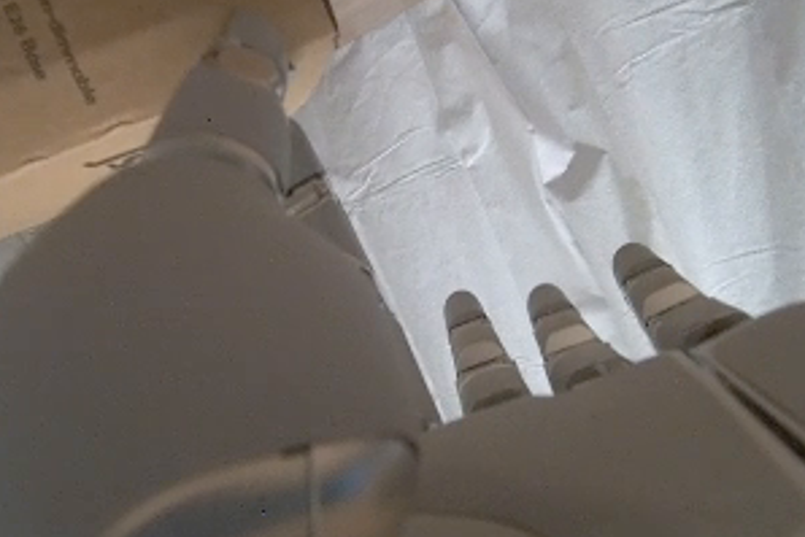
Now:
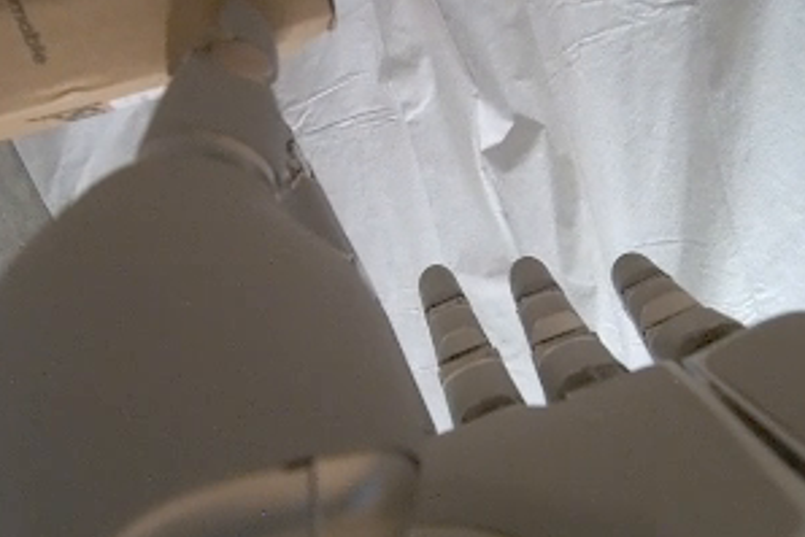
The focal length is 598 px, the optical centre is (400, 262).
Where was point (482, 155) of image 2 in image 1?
[545, 188]
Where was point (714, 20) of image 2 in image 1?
[770, 15]
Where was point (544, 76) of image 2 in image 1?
[597, 101]
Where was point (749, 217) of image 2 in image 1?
out of view
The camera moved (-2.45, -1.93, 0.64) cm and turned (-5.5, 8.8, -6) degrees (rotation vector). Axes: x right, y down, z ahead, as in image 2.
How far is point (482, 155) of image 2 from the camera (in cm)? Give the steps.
Same point in image 1: (545, 188)
Lens distortion: small, but non-square pixels can throw off triangulation
Estimated depth ≈ 72.9 cm
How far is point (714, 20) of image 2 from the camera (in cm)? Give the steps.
Same point in image 1: (770, 15)
Lens distortion: small, but non-square pixels can throw off triangulation
Estimated depth ≈ 60.4 cm
